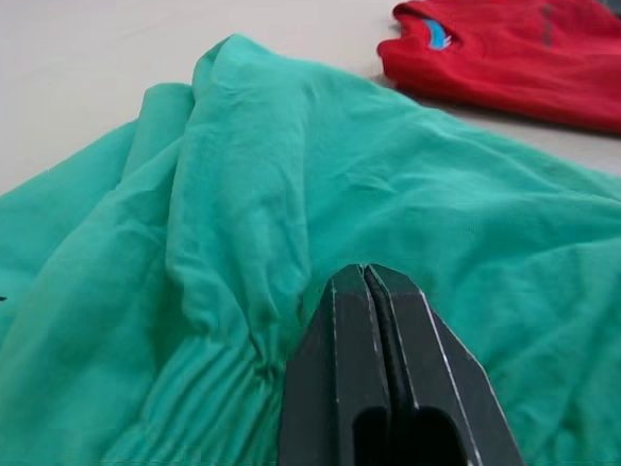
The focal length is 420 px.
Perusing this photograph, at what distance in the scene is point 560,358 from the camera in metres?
0.085

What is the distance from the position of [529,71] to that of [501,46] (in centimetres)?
4.1

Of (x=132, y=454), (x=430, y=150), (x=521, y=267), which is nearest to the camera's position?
(x=132, y=454)

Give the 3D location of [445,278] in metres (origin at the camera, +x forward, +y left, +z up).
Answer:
(0.103, -0.033, -0.011)

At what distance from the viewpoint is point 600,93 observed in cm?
24.4

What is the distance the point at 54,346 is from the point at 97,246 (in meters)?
0.025

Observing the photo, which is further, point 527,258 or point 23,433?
point 527,258

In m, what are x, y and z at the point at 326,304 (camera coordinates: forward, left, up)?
(0.072, -0.003, -0.012)

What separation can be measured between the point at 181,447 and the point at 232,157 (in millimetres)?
73

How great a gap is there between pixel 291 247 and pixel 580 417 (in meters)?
0.069

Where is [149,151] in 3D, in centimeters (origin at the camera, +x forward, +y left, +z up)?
(14.3, 5.5, 2.8)

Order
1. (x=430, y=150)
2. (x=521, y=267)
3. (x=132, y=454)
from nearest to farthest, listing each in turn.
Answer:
(x=132, y=454) → (x=521, y=267) → (x=430, y=150)

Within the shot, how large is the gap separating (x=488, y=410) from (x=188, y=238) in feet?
0.228

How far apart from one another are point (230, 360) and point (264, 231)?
0.031 meters

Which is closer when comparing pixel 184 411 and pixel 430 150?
pixel 184 411

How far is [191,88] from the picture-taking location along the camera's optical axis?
16.7 cm

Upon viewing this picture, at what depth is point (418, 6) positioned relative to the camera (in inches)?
13.64

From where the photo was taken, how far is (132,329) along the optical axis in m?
0.085

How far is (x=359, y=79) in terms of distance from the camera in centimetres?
16.9

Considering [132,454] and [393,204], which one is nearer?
[132,454]

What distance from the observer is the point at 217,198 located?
0.346 feet

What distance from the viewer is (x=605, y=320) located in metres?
0.089

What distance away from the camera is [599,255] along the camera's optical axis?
10.0cm
